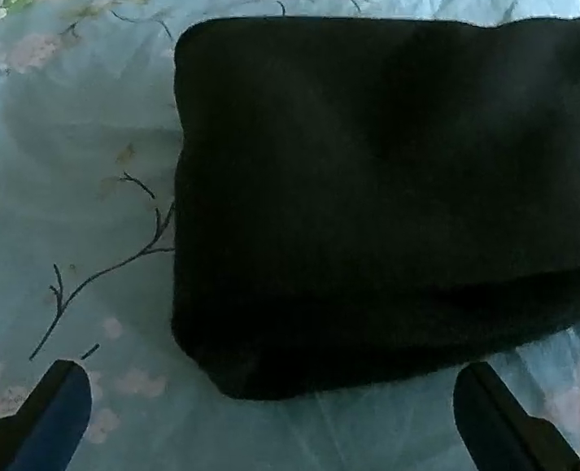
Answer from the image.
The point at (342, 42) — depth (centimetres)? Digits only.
20.8
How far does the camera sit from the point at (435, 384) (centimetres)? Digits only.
17.4
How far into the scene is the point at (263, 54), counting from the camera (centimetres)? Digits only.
20.3
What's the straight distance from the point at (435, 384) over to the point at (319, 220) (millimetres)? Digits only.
76
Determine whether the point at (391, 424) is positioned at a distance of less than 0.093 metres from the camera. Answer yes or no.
no
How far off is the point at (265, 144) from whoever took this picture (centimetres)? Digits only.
17.4
